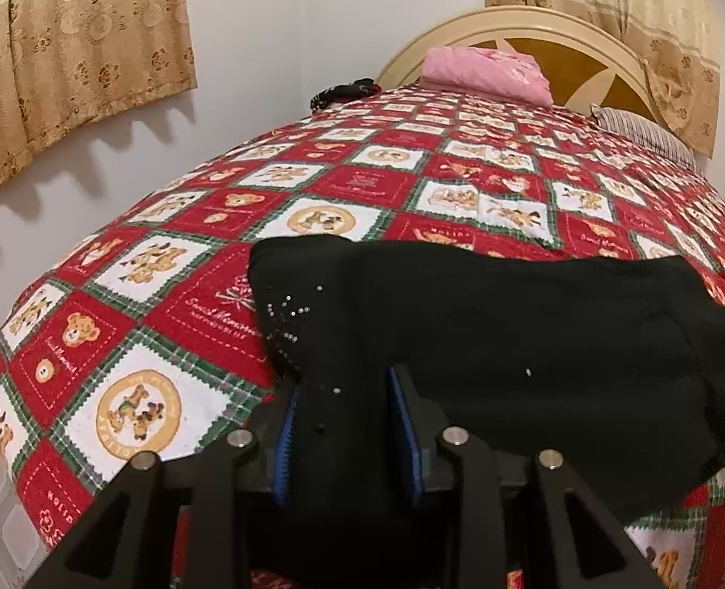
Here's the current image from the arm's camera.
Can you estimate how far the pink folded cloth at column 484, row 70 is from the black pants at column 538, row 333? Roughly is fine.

135 centimetres

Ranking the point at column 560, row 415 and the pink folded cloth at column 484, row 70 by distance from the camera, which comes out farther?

the pink folded cloth at column 484, row 70

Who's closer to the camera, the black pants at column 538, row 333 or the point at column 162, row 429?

the point at column 162, row 429

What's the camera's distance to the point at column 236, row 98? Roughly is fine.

128 centimetres

